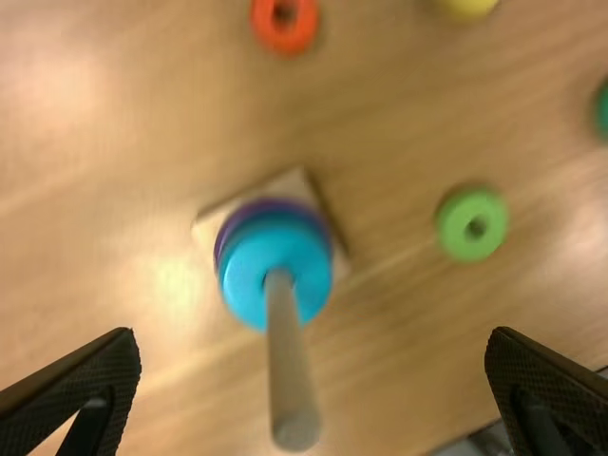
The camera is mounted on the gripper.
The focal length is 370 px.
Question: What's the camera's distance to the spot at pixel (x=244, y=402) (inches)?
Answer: approximately 11.9in

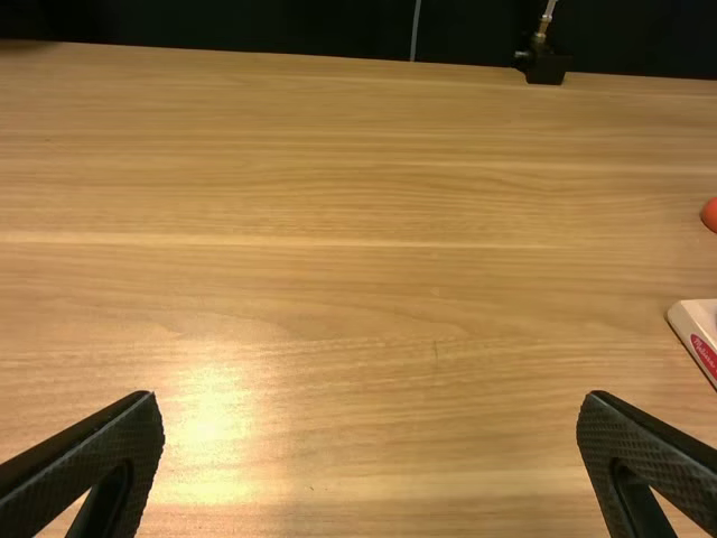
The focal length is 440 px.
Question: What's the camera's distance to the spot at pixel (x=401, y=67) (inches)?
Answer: approximately 21.6in

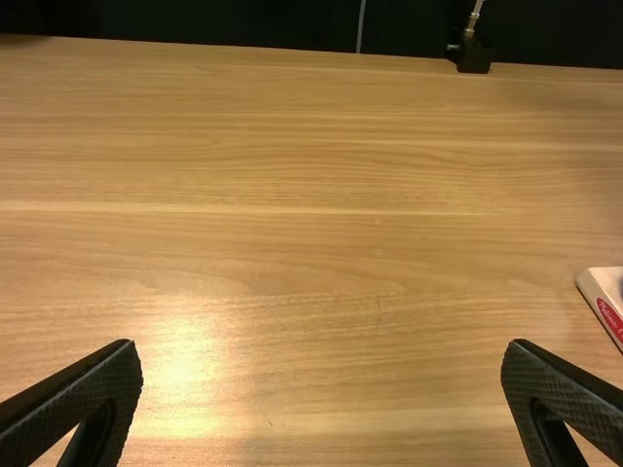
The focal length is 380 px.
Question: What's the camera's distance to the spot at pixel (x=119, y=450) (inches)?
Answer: approximately 2.8in

